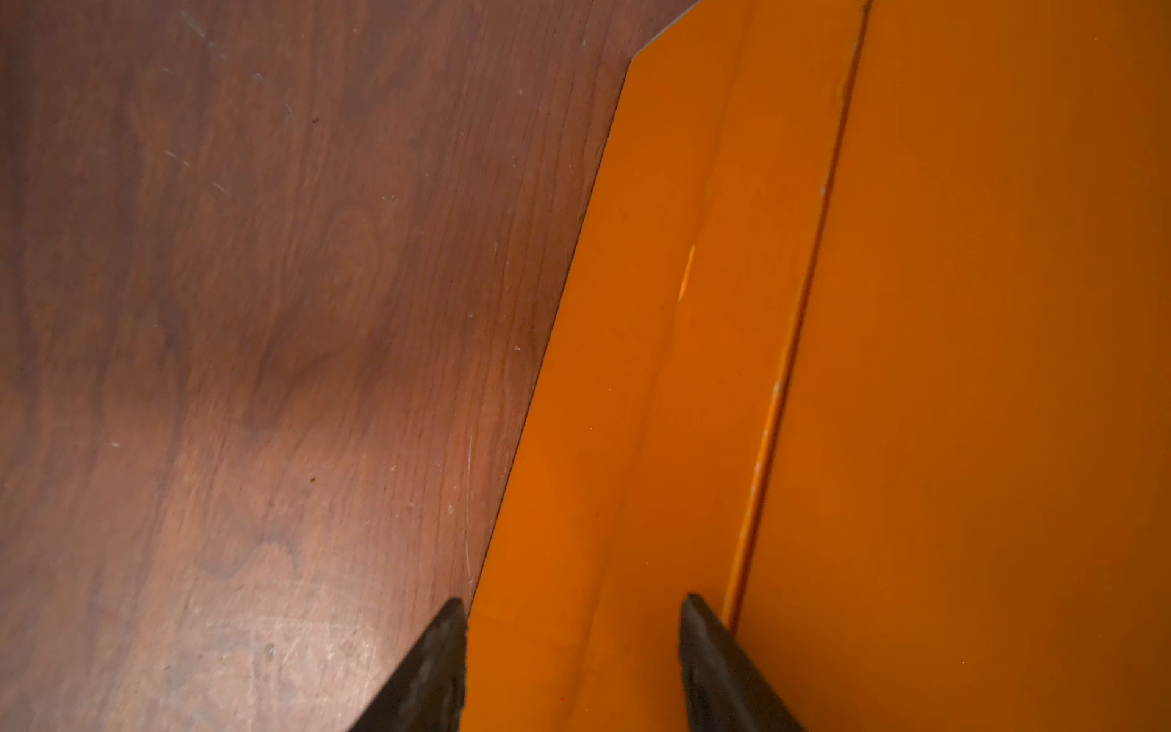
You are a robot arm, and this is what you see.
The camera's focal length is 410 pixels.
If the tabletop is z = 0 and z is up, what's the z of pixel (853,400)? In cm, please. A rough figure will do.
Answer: 13 cm
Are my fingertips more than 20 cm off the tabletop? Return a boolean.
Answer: false
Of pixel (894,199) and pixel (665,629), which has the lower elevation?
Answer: pixel (665,629)
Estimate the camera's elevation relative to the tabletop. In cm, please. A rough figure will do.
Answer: 17 cm
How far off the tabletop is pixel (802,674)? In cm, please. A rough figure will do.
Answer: 13 cm
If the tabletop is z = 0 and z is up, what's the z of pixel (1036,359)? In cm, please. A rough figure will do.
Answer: 16 cm
